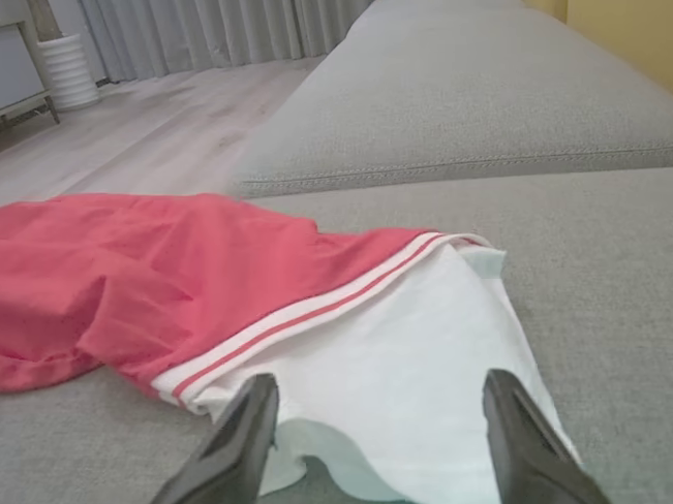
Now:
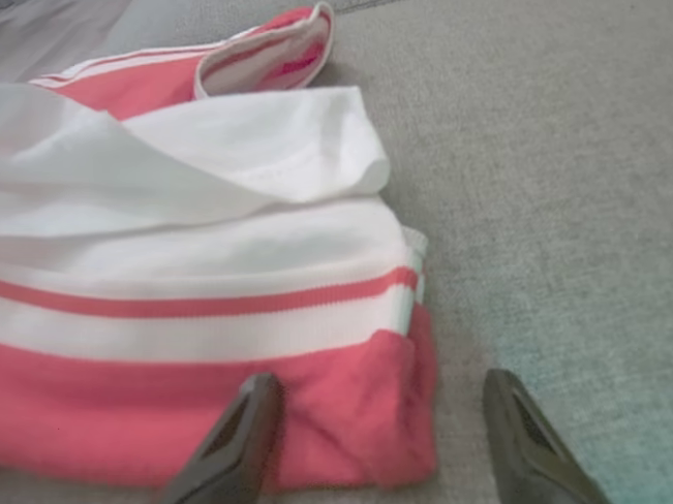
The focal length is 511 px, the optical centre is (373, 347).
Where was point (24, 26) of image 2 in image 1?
[143, 100]
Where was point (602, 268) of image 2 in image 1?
[651, 427]
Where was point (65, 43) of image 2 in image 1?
[178, 122]
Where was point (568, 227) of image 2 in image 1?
[630, 395]
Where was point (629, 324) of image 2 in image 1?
[666, 467]
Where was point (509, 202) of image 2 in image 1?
[590, 370]
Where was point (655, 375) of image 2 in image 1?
out of view
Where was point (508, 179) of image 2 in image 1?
[590, 352]
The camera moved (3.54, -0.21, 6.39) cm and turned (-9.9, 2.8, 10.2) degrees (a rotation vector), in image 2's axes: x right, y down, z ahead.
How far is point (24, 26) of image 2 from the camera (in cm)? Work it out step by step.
In image 1: (143, 100)
Lens distortion: too large to triangulate
Estimated depth ≈ 243.1 cm
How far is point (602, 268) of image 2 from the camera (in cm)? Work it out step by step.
In image 1: (651, 427)
Lens distortion: small
With the camera's turn undone = (651, 427) rotated by (9.9, -2.8, -10.2) degrees = (620, 291)
Parallax in y = 291 - 268 = 23 px
Pixels from centre = 291 - 347 = -56 px
Depth = (focal length × move down - pixels from centre × move ahead) / parallax = (511 × (-0.21) - (-56) × 6.39) / 23 = (-107.31 - (-357.84)) / 23 = 250.53 / 23 = 10.9 cm
